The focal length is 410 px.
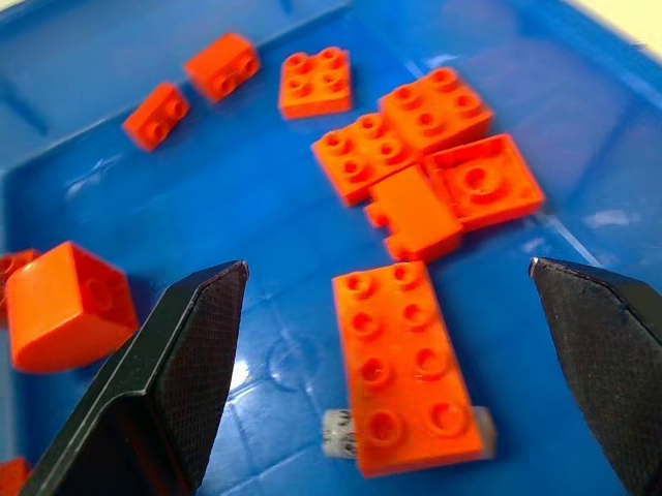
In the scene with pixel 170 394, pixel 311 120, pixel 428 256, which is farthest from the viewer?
pixel 311 120

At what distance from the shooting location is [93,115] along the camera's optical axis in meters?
0.21

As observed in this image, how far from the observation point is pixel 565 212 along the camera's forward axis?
152 mm

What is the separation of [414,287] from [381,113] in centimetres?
9.4

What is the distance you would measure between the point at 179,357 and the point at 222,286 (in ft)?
0.08

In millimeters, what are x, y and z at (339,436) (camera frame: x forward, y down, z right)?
(125, 58, 4)

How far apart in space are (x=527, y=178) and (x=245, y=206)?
0.11 metres

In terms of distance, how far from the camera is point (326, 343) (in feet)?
0.47

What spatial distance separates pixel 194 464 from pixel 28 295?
111 mm

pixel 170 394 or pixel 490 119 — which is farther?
pixel 490 119

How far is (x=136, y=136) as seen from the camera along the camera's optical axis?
0.20m

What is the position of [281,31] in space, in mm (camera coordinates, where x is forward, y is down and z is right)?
(228, -122, -25)

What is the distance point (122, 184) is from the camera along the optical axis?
0.20 meters

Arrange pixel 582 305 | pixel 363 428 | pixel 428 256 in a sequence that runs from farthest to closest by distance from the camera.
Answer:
pixel 428 256 → pixel 363 428 → pixel 582 305

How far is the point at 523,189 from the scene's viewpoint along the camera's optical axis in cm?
14.7

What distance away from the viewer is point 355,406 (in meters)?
0.12

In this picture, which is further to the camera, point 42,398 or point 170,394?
point 42,398

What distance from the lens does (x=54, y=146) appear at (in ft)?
0.70

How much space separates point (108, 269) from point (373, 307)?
0.10 metres

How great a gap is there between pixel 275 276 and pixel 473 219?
0.08m

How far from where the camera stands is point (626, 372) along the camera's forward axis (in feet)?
0.22

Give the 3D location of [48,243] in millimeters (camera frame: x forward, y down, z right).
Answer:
(187, -2, -128)

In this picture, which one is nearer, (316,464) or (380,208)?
(316,464)
